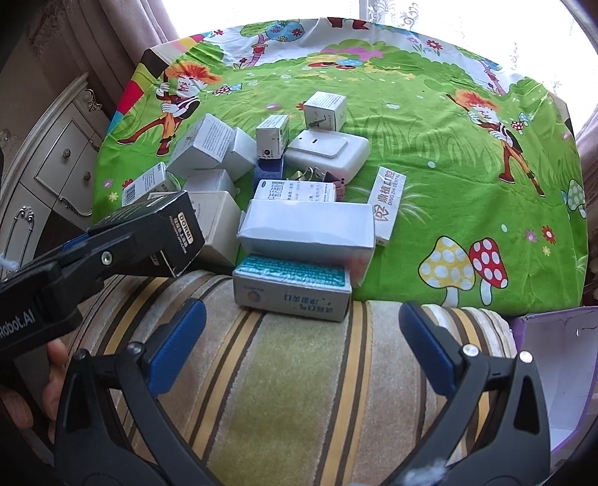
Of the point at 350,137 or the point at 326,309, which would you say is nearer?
the point at 326,309

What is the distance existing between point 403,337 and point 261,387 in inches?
3.37

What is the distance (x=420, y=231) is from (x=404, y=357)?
0.437 feet

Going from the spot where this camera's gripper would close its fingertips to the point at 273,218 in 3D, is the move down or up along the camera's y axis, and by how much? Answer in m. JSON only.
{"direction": "up", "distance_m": 0.046}

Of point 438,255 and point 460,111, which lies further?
point 460,111

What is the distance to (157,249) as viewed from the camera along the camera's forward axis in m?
0.093

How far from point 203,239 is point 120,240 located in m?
0.064

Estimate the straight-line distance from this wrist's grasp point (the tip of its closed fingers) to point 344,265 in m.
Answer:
0.034

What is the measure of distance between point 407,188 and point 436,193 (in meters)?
0.036

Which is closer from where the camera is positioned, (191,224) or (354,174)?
(191,224)

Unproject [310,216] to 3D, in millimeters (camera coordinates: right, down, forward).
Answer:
(5, -10, 149)

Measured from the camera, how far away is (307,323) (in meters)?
0.131

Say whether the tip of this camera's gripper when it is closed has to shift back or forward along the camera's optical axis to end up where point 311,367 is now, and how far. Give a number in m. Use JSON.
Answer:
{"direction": "back", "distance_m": 0.024}

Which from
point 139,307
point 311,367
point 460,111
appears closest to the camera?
point 311,367

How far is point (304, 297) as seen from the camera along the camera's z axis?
128 mm

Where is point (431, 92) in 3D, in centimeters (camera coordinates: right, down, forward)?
(23.3, -25.2, 31.1)

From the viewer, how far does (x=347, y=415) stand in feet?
0.273

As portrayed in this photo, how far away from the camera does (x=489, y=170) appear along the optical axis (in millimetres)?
226

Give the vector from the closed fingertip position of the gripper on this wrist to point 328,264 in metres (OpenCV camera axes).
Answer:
(0.015, -0.016, 0.018)

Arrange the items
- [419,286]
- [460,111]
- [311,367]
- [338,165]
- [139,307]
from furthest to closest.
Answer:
[460,111], [338,165], [419,286], [139,307], [311,367]

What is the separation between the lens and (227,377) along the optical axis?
100 mm

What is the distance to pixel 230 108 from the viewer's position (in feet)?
1.062

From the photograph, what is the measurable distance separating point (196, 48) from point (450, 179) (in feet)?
1.934

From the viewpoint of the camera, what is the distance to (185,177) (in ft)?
0.776

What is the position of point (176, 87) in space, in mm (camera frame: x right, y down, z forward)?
(-254, -293, 344)

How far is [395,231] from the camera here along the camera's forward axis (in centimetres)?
20.6

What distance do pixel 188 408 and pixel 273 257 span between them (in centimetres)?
10.9
